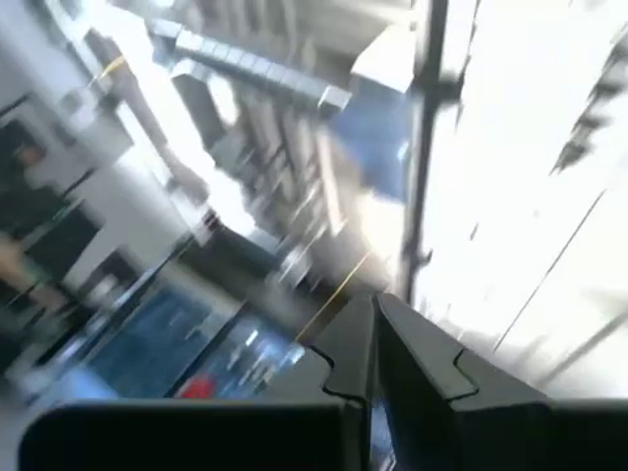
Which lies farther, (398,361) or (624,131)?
(624,131)

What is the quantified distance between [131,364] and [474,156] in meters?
3.500

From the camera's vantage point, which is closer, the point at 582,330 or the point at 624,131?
the point at 624,131

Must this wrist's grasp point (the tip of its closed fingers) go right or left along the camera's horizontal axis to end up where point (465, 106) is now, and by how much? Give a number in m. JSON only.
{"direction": "right", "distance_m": 0.574}

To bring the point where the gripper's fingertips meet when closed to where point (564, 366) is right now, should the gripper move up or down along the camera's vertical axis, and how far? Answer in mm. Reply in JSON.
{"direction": "down", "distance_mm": 970}

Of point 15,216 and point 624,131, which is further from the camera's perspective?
point 15,216

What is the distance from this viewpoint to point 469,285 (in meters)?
3.089

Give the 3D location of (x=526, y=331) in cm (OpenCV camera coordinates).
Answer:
(158.5, 71.7, 304.6)

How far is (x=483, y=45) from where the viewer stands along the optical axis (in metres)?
1.430

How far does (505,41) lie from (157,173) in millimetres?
3371

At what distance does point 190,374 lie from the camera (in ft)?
13.221

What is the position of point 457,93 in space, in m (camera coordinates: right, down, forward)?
(0.542, -0.536, 1.569)

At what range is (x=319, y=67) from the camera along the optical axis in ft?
7.549

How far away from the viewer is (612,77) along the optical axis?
4.249ft

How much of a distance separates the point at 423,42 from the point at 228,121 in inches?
94.54

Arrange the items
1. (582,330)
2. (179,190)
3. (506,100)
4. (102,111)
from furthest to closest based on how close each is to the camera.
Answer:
1. (179,190)
2. (102,111)
3. (582,330)
4. (506,100)

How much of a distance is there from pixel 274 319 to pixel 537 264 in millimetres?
2603

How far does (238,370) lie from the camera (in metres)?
4.108

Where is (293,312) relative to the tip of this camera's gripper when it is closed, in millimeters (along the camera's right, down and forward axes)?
(-220, 771, 4295)

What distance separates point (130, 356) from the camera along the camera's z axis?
158.75 inches

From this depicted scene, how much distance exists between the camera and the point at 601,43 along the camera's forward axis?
125.0 centimetres

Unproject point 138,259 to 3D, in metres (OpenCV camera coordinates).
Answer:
(-1.616, 0.224, 4.004)

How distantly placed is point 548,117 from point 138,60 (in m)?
2.866

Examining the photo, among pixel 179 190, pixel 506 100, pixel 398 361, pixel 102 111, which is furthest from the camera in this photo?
pixel 179 190

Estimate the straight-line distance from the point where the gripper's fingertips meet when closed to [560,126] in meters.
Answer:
1.673

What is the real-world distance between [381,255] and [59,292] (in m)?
2.671

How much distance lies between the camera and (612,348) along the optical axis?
8.820ft
